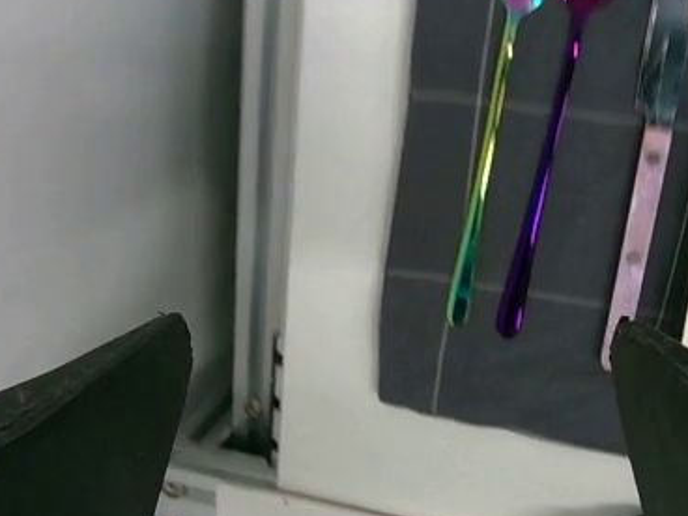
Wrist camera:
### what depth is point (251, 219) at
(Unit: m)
0.432 metres

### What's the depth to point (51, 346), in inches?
15.3 inches

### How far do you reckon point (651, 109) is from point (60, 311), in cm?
30.2 centimetres

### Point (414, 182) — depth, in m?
0.341 metres

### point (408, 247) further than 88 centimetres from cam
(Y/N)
N

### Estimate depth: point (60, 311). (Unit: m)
0.389 metres

